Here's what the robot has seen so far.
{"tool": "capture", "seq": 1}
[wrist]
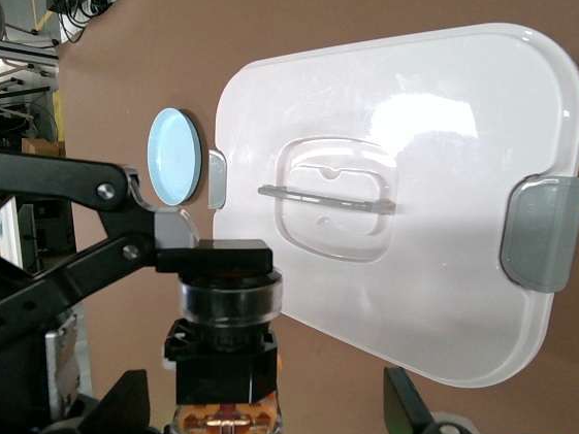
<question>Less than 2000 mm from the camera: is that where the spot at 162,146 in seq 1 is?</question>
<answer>yes</answer>
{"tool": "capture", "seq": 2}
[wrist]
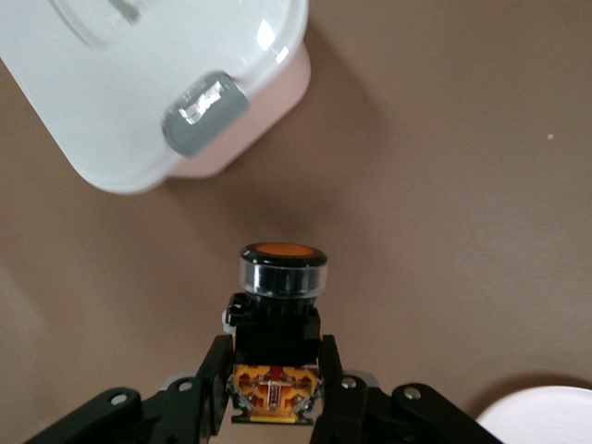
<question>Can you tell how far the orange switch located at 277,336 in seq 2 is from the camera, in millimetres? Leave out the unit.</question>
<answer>132</answer>
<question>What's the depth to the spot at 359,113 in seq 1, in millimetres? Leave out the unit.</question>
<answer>298</answer>
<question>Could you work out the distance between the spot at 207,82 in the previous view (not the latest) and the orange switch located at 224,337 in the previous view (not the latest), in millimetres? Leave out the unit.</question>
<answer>628</answer>
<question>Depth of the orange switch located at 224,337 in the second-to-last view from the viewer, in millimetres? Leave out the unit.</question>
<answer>139</answer>
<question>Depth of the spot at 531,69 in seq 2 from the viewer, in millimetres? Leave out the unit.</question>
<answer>340</answer>
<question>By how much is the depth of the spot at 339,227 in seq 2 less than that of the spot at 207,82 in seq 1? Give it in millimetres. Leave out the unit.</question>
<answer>303</answer>
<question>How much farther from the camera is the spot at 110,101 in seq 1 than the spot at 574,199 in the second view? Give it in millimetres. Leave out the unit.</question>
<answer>655</answer>
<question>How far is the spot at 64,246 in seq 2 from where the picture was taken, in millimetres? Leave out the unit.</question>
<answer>487</answer>
